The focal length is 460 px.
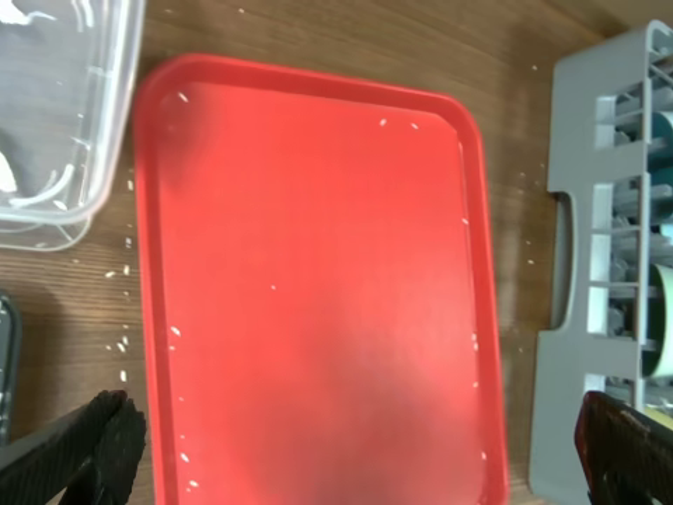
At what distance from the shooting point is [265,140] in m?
0.338

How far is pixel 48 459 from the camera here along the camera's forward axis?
71 millimetres

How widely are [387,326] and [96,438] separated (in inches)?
12.15

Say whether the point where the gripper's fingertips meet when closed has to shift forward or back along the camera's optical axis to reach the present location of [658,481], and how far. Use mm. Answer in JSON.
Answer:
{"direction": "back", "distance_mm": 28}

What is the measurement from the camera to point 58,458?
0.073 meters

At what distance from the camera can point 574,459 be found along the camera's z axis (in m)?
0.414

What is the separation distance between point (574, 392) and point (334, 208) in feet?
0.957

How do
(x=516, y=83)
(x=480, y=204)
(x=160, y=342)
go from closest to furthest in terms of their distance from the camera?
(x=160, y=342) → (x=480, y=204) → (x=516, y=83)

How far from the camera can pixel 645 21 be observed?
558 mm

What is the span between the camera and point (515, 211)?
45.9cm

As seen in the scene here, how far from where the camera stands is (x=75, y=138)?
28.3 centimetres

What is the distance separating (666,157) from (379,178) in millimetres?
301

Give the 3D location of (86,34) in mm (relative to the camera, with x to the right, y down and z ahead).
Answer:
(-156, -136, 290)

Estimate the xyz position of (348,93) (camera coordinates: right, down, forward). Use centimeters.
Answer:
(1.0, -12.8, 36.7)

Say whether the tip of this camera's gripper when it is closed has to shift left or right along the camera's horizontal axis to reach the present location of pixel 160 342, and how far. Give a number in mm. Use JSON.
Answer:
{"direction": "left", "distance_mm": 116}

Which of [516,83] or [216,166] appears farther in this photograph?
[516,83]

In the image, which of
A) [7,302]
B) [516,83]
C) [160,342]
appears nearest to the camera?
[7,302]

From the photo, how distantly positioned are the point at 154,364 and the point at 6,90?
0.596 feet

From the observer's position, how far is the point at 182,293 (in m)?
0.307

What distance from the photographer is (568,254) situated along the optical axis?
467 mm

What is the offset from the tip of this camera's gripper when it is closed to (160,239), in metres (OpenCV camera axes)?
(-0.118, -0.043, 0.208)

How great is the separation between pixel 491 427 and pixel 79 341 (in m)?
0.347

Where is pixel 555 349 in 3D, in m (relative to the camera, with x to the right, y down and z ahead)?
(0.221, 0.098, 0.445)

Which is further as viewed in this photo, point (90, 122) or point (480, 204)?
point (480, 204)

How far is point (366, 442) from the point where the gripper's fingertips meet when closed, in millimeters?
292

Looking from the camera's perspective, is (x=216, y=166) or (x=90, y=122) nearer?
(x=90, y=122)

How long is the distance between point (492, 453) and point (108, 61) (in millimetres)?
442
